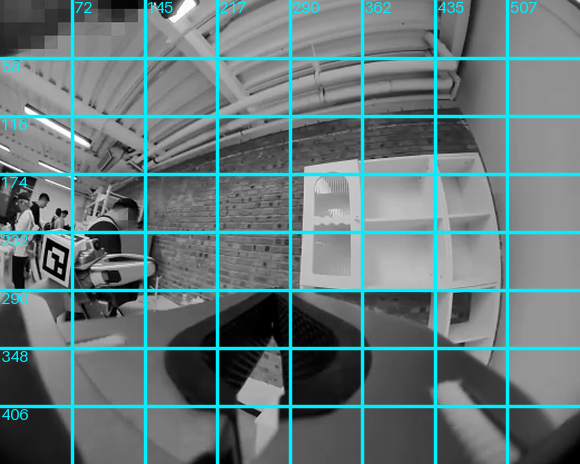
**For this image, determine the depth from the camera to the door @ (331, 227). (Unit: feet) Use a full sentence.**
From the viewpoint of this photo, the door @ (331, 227) is 2.8 ft away.

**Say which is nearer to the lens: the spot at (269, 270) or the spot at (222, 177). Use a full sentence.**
In this photo, of the spot at (269, 270) and the spot at (222, 177), the one closer to the camera is the spot at (269, 270).

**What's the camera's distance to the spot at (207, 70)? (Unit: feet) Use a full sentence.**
Seen from the camera, the spot at (207, 70) lies at a depth of 2.7 ft.

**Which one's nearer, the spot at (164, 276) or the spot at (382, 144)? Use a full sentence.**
Of the spot at (164, 276) and the spot at (382, 144), the shallower in depth is the spot at (382, 144).

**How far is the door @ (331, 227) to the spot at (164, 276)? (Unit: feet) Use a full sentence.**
The actual distance between the door @ (331, 227) and the spot at (164, 276) is close to 6.4 ft.

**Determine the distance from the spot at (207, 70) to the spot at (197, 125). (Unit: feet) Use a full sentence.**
Taking depth into account, the spot at (207, 70) and the spot at (197, 125) are 1.7 ft apart.

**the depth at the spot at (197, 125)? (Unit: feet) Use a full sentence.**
The distance from the camera to the spot at (197, 125) comes out to 4.1 ft.

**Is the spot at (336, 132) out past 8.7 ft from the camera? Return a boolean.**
false

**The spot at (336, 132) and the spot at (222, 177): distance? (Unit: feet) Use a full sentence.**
The direct distance between the spot at (336, 132) and the spot at (222, 177) works out to 3.8 ft.

